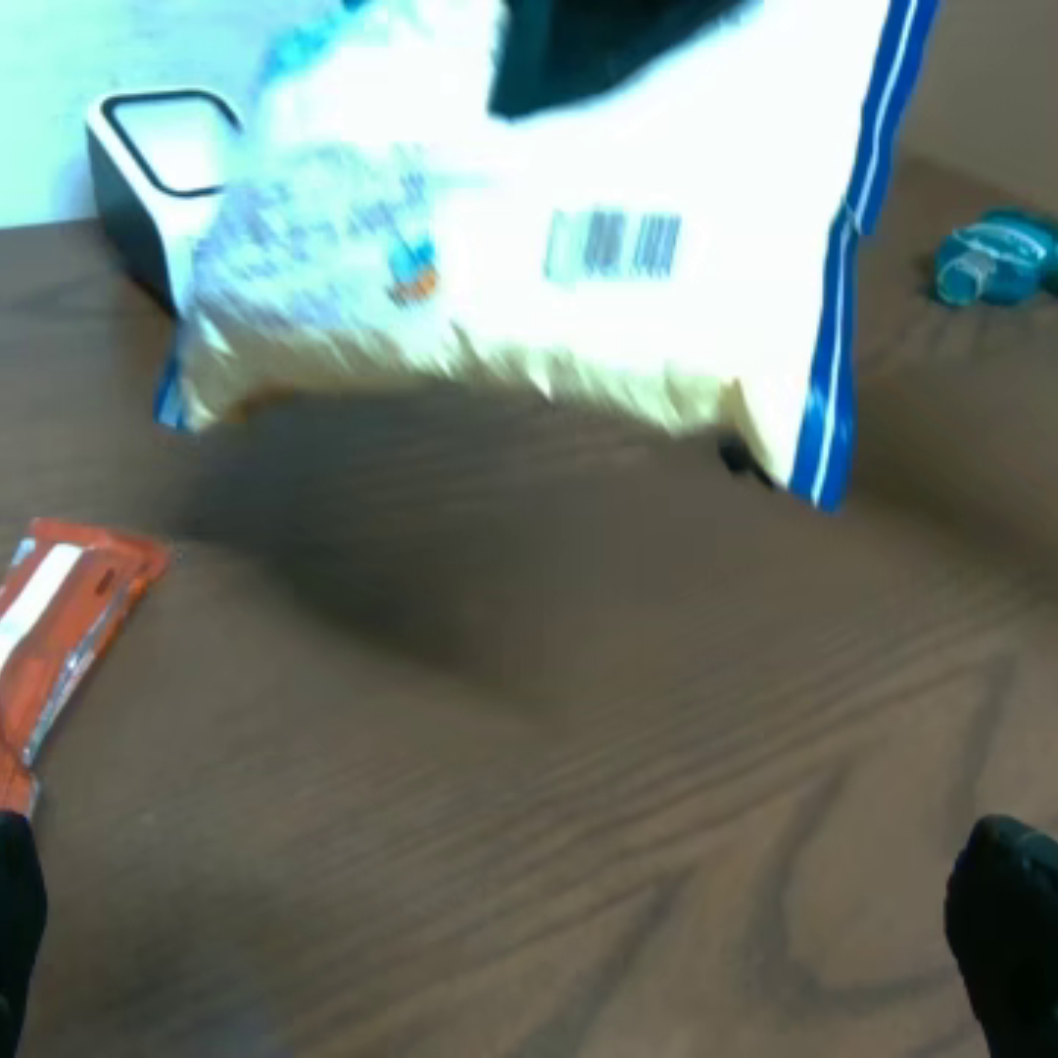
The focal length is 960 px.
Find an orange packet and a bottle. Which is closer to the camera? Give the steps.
Orange packet: pixel (86, 568), depth ~ 35.7 cm
Bottle: pixel (994, 263), depth ~ 69.1 cm
Comparison: 35.7 < 69.1
Closer to the camera: orange packet
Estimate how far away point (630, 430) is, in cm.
50.0
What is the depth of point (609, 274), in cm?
18.3
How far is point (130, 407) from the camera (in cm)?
45.1
